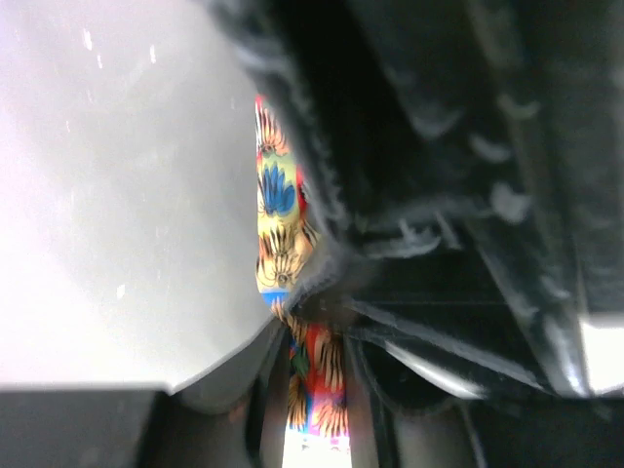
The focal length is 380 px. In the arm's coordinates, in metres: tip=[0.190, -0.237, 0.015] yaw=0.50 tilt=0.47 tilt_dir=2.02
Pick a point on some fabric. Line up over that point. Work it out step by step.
Fabric: at (287, 238)
Going straight down, the gripper lands at: (319, 283)
Error right in the image ≈ -0.011 m
Error up in the image ≈ 0.024 m
Image right, in the arm's axes = (cos(yaw), sin(yaw)) = (cos(0.50), sin(0.50)) = (0.878, 0.479)
Image up, in the arm's axes = (-sin(yaw), cos(yaw)) = (-0.479, 0.878)
Move = error right * image right + error up * image up = -0.011 * (0.878, 0.479) + 0.024 * (-0.479, 0.878) = (-0.021, 0.016) m
Target = tip + move = (0.190, -0.237) + (-0.021, 0.016) = (0.169, -0.221) m
Distance to move = sqrt((-0.021)^2 + 0.016^2) = 0.026 m
Lined up before moving (within 0.02 m)? 0.026 >= 0.02, so no
